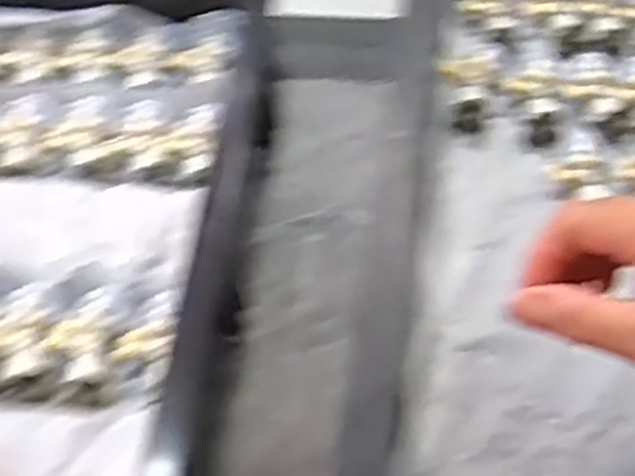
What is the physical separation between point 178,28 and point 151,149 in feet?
0.299

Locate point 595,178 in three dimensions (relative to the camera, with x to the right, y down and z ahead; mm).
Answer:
(164, -35, 461)

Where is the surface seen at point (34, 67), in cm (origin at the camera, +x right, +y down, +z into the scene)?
(-16.2, -10.4, 55.5)

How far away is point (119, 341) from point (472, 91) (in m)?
0.244

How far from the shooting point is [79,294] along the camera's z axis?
0.467m

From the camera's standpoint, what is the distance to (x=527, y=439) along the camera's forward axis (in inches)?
16.09

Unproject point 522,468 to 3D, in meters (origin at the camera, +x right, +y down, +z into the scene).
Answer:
(0.103, 0.115, 0.402)

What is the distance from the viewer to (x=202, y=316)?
0.385m

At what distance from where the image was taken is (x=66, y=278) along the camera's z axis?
46.9 cm

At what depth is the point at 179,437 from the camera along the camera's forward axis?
356mm

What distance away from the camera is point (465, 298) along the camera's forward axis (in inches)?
17.45

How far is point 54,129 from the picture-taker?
1.714 ft

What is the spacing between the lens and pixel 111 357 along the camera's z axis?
0.445 m

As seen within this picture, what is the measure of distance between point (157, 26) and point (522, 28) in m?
0.233

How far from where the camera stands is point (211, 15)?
55.2cm
